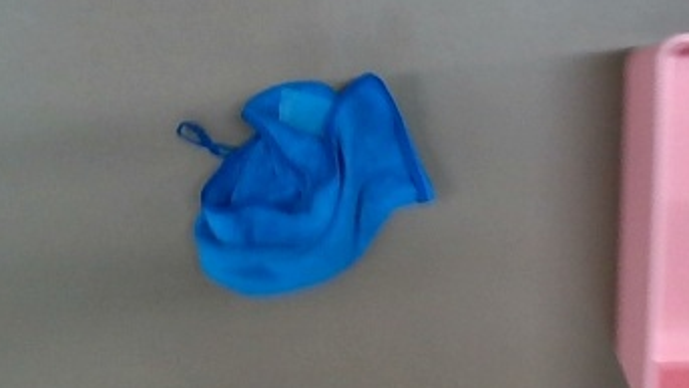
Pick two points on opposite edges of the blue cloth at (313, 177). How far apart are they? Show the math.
Real size ≈ 15.2 cm
Endpoints: (195, 226), (411, 138)
Size in the image = √((411 - 195)² + (226 - 138)²) = 233 px
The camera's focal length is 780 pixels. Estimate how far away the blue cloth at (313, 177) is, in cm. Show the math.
Depth = focal length · real size / size in the image = 780 · 15.2 / 233 = 50.9 cm
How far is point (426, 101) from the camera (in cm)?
51.6
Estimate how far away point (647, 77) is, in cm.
44.2
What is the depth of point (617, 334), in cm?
53.5
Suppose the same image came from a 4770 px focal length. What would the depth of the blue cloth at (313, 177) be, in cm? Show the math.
Depth = focal length · real size / size in the image = 4770 · 15.2 / 233 = 311.2 cm
